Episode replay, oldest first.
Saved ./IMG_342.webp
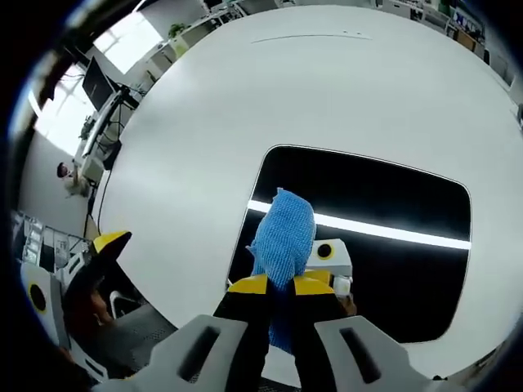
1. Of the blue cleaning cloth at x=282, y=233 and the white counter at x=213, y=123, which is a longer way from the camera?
white counter
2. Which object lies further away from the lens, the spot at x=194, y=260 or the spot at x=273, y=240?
spot at x=194, y=260
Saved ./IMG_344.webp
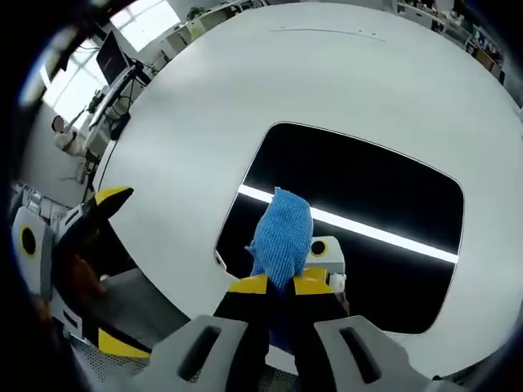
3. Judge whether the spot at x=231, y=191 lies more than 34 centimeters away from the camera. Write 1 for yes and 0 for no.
0
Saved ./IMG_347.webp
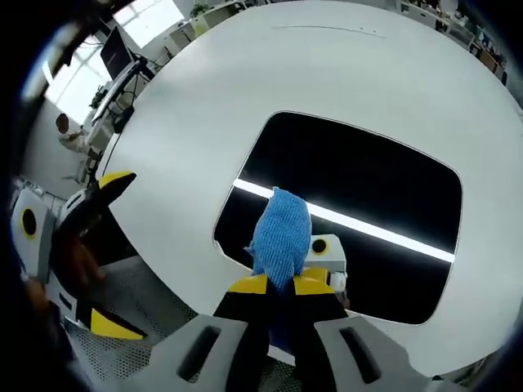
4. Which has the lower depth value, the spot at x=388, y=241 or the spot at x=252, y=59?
spot at x=388, y=241
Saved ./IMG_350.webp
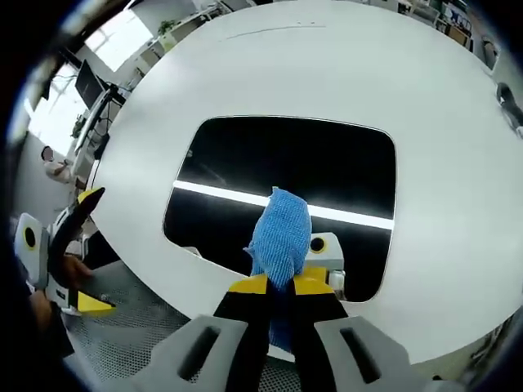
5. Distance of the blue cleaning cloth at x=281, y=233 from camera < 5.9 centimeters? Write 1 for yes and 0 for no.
0
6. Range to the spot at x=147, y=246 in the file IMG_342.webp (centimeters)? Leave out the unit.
19.4
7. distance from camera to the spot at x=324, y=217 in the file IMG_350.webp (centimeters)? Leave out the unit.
13.3
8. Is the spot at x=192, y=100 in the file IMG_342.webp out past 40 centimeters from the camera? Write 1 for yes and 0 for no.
0
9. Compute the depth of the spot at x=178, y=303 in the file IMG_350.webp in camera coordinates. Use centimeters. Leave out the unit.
14.9
